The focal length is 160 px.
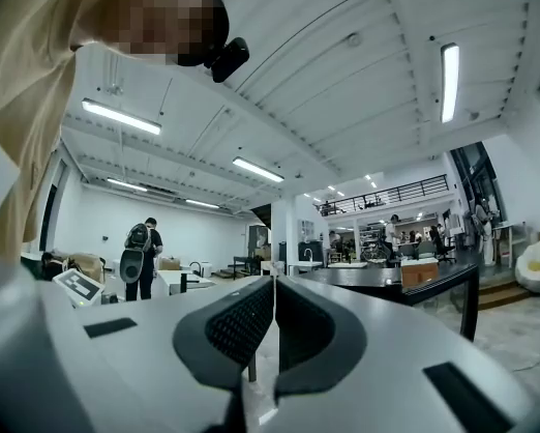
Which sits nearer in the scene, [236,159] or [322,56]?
[322,56]

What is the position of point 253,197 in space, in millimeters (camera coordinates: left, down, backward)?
(512, -603, -4899)

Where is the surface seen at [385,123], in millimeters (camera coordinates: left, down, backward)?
(-1737, -1357, -1744)

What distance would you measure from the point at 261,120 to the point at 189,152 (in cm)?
184.0

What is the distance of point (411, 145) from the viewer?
82.26 inches

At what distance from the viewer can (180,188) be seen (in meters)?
4.265

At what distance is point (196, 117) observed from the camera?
1879 mm

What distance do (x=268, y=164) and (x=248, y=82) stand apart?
187.3cm

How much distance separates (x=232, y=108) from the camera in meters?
1.551

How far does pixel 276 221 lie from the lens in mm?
4273

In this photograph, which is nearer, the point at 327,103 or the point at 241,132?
the point at 327,103

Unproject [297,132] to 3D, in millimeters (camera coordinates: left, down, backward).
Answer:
(-423, -1310, -2185)

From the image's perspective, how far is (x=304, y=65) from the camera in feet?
3.675

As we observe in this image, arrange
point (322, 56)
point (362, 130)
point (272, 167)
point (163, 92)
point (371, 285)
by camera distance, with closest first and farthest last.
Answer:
point (371, 285) → point (322, 56) → point (163, 92) → point (362, 130) → point (272, 167)

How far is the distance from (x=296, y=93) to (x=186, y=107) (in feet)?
4.794

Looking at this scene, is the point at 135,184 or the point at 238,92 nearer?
the point at 238,92

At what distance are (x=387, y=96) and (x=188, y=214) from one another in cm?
539.7

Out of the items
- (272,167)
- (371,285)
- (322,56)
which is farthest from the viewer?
(272,167)

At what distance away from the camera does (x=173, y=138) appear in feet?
7.600

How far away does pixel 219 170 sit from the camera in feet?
11.347

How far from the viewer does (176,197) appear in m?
4.435

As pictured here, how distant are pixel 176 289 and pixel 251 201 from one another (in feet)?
12.767

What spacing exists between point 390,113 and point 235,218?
192.32 inches
